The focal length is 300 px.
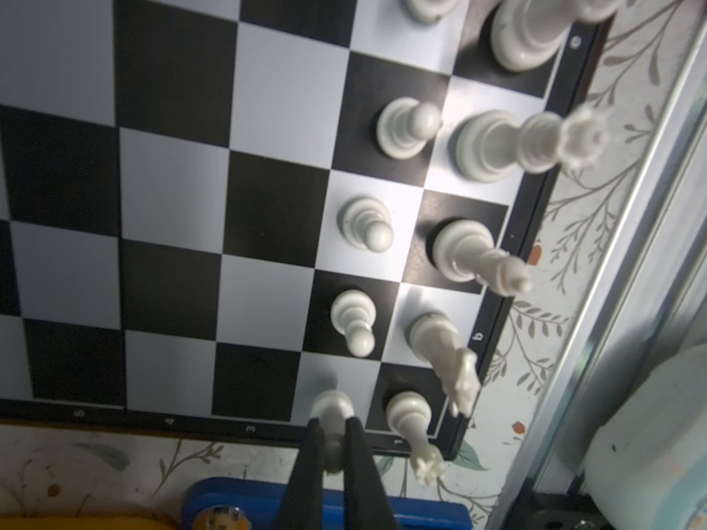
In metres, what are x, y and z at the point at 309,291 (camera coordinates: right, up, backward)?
(-0.016, -0.009, -0.106)

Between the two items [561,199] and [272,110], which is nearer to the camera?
[272,110]

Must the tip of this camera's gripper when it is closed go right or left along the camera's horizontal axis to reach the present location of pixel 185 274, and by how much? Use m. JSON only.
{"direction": "left", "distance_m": 0.050}

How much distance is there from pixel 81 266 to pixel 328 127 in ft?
0.302

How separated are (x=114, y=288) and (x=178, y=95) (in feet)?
0.207

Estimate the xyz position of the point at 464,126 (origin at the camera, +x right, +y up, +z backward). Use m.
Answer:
(0.035, 0.041, -0.097)

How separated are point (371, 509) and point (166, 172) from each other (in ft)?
0.329

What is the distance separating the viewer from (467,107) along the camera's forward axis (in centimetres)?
9.6

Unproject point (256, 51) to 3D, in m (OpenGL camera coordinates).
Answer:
(-0.028, 0.057, -0.084)

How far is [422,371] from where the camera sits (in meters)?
0.123

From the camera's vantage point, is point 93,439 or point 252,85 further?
point 93,439

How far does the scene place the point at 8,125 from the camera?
0.079 metres

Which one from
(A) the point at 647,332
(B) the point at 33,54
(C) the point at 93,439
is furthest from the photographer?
(A) the point at 647,332

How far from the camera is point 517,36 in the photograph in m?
0.085

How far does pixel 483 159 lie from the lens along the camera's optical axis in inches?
3.58

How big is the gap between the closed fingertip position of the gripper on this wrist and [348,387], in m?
0.027

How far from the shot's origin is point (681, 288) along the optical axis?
0.150 meters

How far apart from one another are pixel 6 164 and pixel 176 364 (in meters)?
0.077

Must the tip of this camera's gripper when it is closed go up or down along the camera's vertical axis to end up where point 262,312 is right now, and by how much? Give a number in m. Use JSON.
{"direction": "up", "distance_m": 0.035}

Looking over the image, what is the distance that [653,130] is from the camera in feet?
0.414

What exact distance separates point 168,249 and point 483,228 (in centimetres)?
10.5

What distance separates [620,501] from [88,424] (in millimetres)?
230

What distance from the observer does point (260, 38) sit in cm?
8.3

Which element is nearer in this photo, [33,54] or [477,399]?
[33,54]

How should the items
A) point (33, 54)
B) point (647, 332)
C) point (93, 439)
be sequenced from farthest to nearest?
point (647, 332) > point (93, 439) > point (33, 54)

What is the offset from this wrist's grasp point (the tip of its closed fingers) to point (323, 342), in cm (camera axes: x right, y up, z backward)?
(-0.4, 2.3, -1.9)

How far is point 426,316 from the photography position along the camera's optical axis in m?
0.114
